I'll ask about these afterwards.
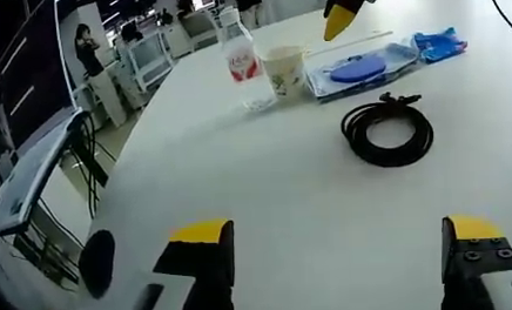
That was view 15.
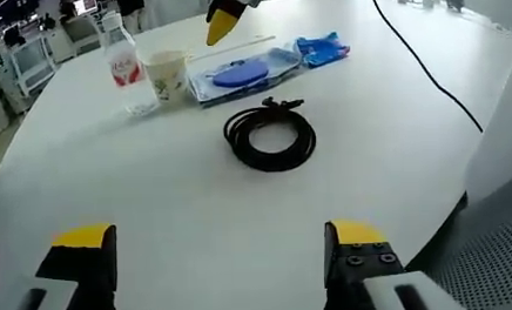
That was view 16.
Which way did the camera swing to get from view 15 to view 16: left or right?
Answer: Right.
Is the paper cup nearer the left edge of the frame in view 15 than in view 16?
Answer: No.
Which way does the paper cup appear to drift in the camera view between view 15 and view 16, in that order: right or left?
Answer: Left.
